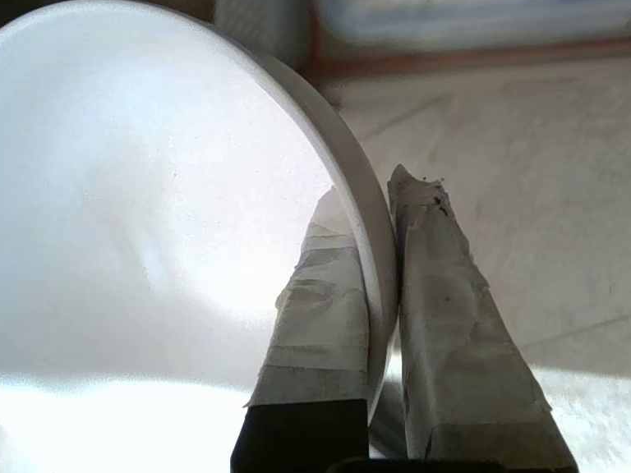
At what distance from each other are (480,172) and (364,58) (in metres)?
0.21

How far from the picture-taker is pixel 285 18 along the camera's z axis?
0.53 m

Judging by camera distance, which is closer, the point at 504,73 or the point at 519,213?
the point at 504,73

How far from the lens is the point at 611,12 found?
0.34 meters

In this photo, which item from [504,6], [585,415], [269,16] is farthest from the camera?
[585,415]

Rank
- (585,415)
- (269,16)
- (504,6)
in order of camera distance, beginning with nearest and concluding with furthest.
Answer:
(504,6)
(269,16)
(585,415)

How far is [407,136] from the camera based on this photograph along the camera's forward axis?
695 millimetres

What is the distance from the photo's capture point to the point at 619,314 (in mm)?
616

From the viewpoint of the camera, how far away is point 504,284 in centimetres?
66.6

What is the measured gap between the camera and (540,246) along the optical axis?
2.110 feet

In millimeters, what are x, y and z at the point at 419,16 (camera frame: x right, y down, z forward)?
(77, -163, 385)

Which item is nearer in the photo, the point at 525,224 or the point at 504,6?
the point at 504,6

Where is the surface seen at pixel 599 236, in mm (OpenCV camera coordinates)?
(338, 1, 615)

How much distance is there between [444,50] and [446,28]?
19.2 cm

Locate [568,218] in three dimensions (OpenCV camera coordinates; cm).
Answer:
(30.6, -2.1, 62.6)

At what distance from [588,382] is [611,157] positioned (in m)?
0.28

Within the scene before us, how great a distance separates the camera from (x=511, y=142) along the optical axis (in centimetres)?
64.2

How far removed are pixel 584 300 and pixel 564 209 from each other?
0.11 metres

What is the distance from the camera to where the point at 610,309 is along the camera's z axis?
620mm

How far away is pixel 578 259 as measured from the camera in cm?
62.7

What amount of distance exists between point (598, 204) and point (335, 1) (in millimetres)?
408
